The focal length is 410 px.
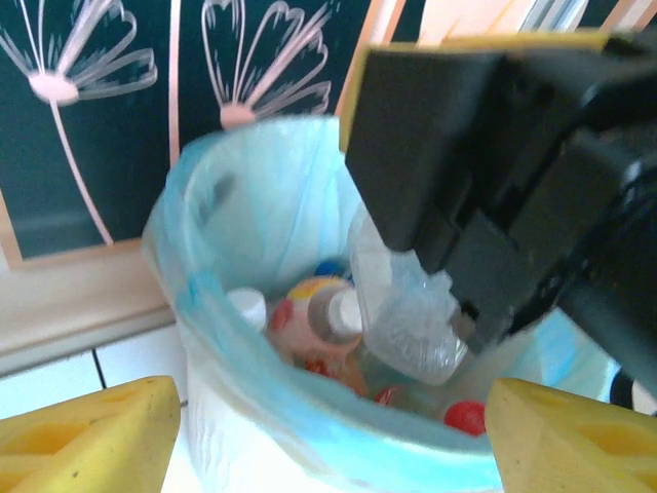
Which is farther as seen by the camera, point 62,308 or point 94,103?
point 62,308

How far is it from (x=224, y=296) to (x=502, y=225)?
0.13 meters

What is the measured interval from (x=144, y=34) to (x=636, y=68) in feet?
1.02

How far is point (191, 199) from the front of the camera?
21.3 centimetres

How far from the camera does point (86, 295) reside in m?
0.44

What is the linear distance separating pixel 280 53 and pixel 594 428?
14.46 inches

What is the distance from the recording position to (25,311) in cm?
40.7

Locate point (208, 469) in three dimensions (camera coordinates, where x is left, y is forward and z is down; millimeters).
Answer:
(92, 316, 173)

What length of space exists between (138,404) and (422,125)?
0.275ft

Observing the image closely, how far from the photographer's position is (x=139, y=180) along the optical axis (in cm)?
37.4

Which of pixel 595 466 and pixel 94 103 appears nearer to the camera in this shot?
pixel 595 466

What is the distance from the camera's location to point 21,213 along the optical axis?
333 millimetres

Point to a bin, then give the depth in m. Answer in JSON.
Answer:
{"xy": [196, 303], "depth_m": 0.173}

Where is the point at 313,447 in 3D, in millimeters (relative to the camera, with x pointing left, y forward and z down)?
(5, 164, 80)

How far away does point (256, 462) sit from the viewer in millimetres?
223

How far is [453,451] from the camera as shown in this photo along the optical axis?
15.5cm

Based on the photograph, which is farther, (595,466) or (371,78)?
(371,78)

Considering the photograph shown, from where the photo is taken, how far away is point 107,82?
0.985ft
